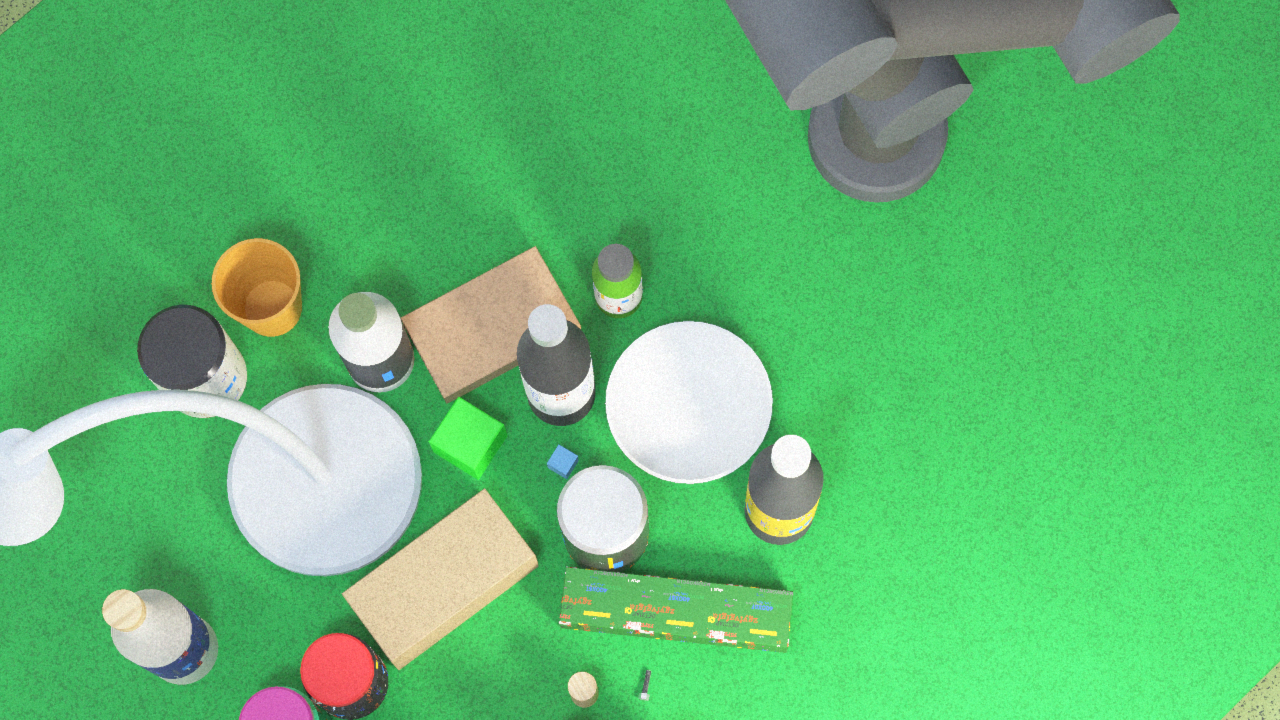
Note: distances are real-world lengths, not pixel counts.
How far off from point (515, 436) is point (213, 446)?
0.263 metres

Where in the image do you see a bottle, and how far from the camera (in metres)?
[161, 635], 1.879 metres

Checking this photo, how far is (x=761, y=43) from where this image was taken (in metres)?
1.741

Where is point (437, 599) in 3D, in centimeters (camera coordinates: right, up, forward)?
(-16.8, -19.9, 199.2)

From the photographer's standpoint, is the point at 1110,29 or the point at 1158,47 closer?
the point at 1110,29

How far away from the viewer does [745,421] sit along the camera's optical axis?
6.799 ft

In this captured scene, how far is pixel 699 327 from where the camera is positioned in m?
2.072

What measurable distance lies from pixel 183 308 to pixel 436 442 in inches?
9.43

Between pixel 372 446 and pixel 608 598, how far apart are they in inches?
9.68

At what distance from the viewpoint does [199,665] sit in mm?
1996

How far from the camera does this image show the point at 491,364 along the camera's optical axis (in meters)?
2.076

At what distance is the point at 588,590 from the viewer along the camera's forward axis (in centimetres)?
201.1

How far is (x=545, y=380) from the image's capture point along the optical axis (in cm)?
194.3

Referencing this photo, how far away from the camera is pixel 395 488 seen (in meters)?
2.056

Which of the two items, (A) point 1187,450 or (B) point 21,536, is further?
(A) point 1187,450

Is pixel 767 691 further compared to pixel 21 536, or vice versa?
pixel 767 691

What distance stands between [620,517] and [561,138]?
15.21 inches

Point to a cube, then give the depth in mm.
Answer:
(468, 438), 2037 mm

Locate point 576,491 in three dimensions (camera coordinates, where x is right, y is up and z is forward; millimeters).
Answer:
(-52, -107, 1959)
